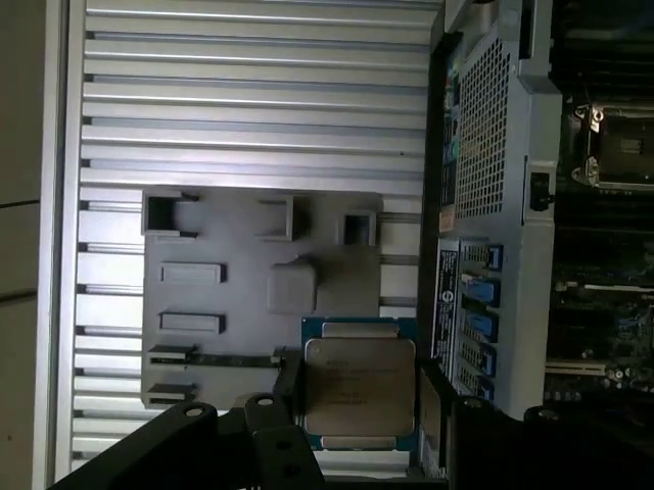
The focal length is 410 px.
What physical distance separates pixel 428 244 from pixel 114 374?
318 millimetres

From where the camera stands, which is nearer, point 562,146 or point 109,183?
point 562,146

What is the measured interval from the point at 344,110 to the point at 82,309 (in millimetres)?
310

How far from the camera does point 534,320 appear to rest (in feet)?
0.68

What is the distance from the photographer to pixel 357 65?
1.221 feet

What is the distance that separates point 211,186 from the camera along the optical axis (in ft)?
1.22

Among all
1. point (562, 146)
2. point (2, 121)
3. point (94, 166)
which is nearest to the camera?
point (562, 146)

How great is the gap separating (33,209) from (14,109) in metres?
0.30

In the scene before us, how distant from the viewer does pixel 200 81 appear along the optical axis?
37.4 centimetres

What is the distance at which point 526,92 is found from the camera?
0.21m

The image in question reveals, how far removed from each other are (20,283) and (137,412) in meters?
1.12

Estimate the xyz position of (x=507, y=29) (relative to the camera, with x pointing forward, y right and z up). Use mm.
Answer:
(220, 99, 122)

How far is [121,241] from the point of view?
14.87 inches

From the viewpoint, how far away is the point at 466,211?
290mm

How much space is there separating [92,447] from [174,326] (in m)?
0.15

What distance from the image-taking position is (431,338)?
1.178ft

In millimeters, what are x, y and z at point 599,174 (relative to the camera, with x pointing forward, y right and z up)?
(354, 240, 67)

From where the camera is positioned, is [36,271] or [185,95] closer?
[185,95]

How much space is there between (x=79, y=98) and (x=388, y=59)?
0.29 metres

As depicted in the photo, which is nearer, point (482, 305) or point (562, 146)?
point (482, 305)

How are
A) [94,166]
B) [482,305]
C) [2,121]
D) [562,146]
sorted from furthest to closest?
[2,121]
[94,166]
[562,146]
[482,305]

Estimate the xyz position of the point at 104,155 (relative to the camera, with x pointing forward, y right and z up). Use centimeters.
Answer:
(37.6, -21.0, 8.9)

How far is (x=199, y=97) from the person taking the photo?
37.4cm
